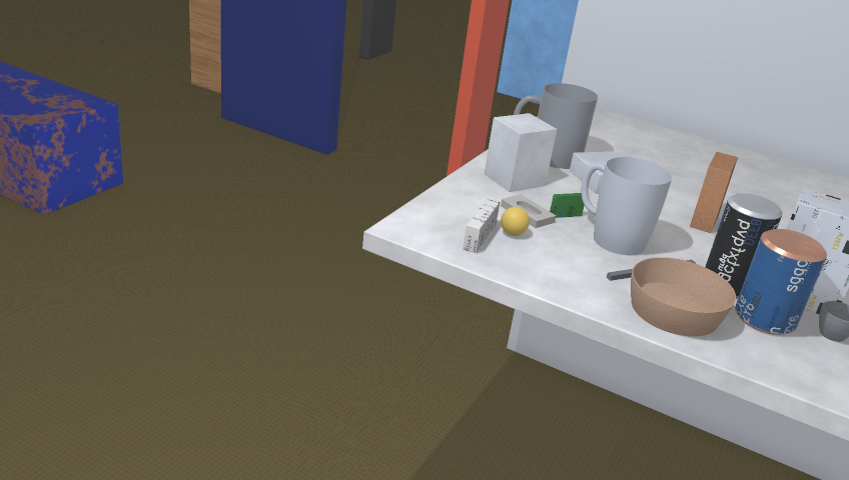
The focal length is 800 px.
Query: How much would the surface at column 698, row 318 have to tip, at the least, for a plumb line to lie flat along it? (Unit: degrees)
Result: Roughly 9°.
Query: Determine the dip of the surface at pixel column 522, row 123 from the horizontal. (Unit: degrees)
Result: Roughly 0°.
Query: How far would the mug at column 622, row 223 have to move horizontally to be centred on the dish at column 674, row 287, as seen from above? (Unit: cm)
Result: Roughly 16.9 cm.
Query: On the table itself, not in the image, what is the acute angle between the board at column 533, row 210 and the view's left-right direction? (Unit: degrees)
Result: Roughly 53°.
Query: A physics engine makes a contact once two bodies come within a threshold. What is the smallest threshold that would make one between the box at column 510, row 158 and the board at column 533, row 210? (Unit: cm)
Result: Roughly 3.1 cm.
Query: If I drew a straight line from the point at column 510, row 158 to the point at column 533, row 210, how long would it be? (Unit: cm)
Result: Roughly 9.6 cm.
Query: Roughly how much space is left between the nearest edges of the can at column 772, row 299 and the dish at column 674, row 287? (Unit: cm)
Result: Roughly 1.7 cm.
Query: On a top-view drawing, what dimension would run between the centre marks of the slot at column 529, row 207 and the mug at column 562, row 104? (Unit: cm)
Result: Roughly 24.4 cm.
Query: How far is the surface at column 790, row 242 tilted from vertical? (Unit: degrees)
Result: Roughly 90°.
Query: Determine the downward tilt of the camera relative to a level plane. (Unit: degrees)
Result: Roughly 29°.
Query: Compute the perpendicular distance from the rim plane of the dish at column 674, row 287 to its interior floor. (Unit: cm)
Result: Roughly 3.3 cm.
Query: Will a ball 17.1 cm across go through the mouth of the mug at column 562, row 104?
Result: No.
